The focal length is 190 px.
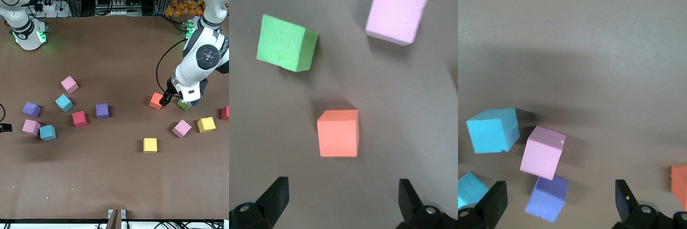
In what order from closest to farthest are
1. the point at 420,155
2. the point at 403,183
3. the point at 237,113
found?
the point at 403,183 → the point at 420,155 → the point at 237,113

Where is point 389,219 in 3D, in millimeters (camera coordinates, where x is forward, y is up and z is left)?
(397, -229, -99)

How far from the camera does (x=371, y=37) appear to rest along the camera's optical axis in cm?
29.7

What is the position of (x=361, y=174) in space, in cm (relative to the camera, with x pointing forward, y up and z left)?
(37.3, -12.1, -3.7)

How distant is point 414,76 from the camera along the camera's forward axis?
30.5 centimetres

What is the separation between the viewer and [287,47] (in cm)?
26.2

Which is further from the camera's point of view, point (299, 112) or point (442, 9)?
point (299, 112)

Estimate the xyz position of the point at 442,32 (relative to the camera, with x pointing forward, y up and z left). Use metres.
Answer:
(0.280, 0.127, -0.153)

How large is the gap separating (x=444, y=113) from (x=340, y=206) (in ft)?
0.939

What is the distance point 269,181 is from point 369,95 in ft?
0.924

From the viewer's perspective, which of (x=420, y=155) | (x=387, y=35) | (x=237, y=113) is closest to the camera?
(x=387, y=35)

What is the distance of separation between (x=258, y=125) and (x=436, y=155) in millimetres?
345

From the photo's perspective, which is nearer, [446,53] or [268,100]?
[446,53]

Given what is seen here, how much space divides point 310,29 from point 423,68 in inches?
7.64

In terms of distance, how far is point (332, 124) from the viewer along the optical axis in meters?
0.285

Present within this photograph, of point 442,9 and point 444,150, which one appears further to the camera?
point 444,150

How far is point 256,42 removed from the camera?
12.85 inches

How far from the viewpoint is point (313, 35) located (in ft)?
0.939

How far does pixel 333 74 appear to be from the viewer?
324 mm

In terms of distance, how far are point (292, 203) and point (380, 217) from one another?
197 millimetres

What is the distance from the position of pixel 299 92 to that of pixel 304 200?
236 mm

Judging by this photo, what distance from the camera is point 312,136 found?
36.4 centimetres

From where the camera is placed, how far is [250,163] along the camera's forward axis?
1.320 feet
